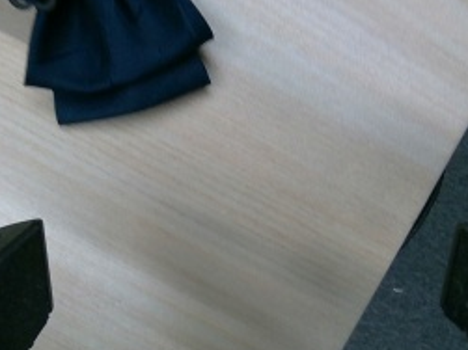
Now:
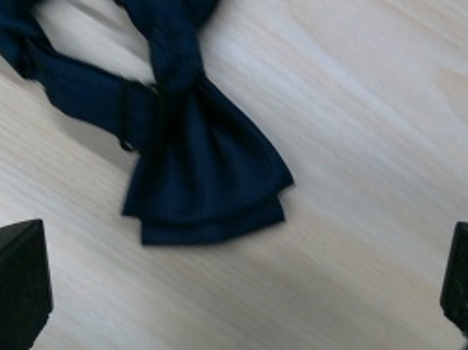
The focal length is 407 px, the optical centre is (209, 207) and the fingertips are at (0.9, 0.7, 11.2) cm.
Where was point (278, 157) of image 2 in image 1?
[190, 4]
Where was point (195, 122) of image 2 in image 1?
out of view
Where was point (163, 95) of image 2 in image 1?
out of view
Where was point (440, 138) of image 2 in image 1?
out of view
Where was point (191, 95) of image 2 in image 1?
out of view
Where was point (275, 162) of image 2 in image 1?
[185, 11]
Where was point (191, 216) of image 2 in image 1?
[101, 84]
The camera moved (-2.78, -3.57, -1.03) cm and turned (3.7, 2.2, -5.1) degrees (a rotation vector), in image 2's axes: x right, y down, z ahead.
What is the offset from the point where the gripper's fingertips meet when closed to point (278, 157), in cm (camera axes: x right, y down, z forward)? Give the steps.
In image 1: (190, 4)
Lens distortion: small
Corrected for the turn = (190, 4) rotated by (-3.7, -2.2, 5.1) degrees = (192, 34)
Shift in y = 34 - 157 = -123 px
Pixels from centre = 34 - 207 = -173 px
Depth = (focal length * move down - pixels from centre * move ahead) / shift = (407 * (-3.57) - (-173) * (-1.03)) / (-123) = (-1452.99 - 178.19) / (-123) = -1631.18 / (-123) = 13.3 cm
Right of the camera = (x - centre x) * depth / focal length = (278 - 209) * 13.3 / 407 = 2.3 cm
Down from the camera = (y - centre y) * depth / focal length = (157 - 207) * 13.3 / 407 = -1.6 cm
From the fingertips = (right, down, depth) - fingertips = (2.3, -1.6, 13.3) - (0.9, 0.7, 11.2) = (1.4, -2.3, 2.1) cm
Would closing now pinch that exact spot? no
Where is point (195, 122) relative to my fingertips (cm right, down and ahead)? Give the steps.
In image 1: out of view, so can't triangulate
Depth ≈ 13.5 cm
Right of the camera = (x - centre x) * depth / focal length = (195 - 209) * 13.5 / 407 = -0.5 cm
Down from the camera = (y - centre y) * depth / focal length = (122 - 207) * 13.5 / 407 = -2.8 cm
From the fingertips = (right, down, depth) - fingertips = (-0.5, -2.8, 13.5) - (0.9, 0.7, 11.2) = (-1.4, -3.5, 2.3) cm
Would closing now pinch that exact spot? no
